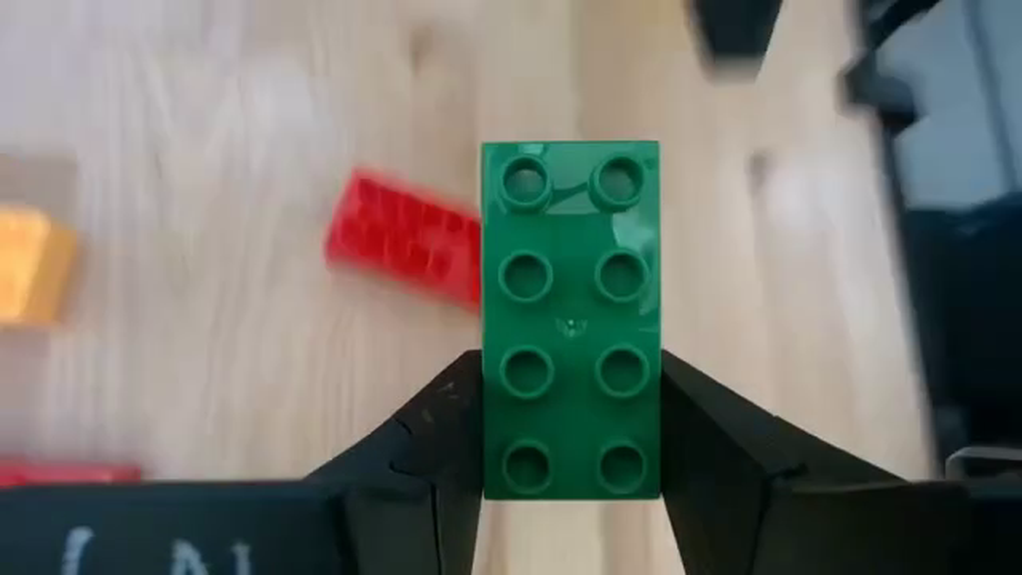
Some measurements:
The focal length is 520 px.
To bring the camera into contact with one of the red block at (400,233) or the green studded plastic brick at (569,190), which needs more travel?
the red block
If a plate must go to the left of both the green studded plastic brick at (569,190) and the yellow block at (37,241) in the image, which one must it go beside, the yellow block at (37,241) or the green studded plastic brick at (569,190)?
the yellow block
To avoid crossing, the arm entering from the image's left edge should take which object, the yellow block at (37,241) or the red block at (400,233)?
the yellow block
Which direction should the red block at (400,233) be nudged, right or left, to bring it sideways toward the green studded plastic brick at (569,190) in the picture?
right
